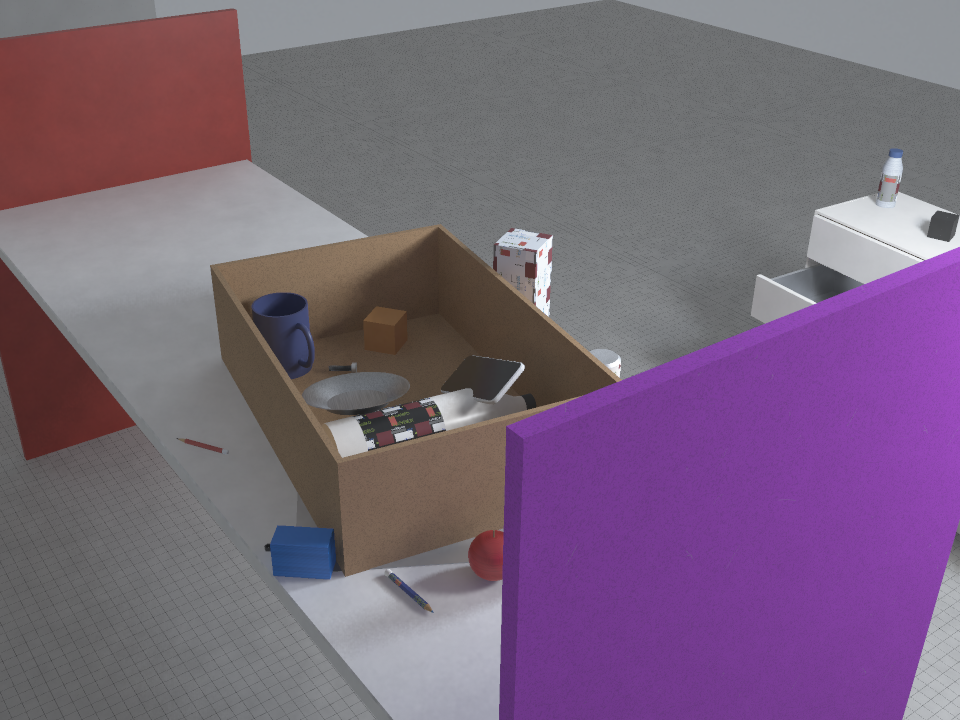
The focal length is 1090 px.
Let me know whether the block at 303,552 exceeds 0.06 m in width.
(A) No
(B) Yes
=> B
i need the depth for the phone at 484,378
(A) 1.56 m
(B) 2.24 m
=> A
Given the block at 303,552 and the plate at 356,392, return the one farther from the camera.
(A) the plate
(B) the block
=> A
